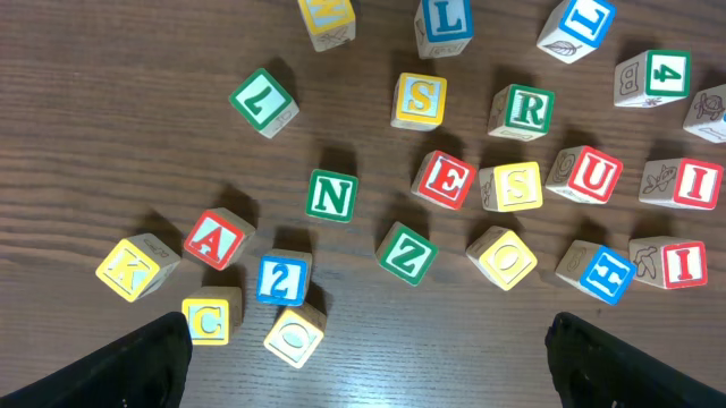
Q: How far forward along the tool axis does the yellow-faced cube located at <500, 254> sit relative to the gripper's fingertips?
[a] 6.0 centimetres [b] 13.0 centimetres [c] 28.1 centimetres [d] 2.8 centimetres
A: [b] 13.0 centimetres
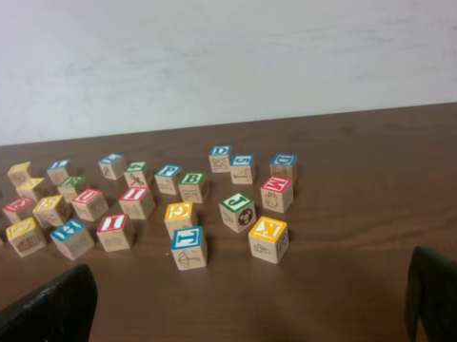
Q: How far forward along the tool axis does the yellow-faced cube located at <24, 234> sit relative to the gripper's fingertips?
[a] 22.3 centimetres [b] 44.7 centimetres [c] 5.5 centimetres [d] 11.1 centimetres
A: [a] 22.3 centimetres
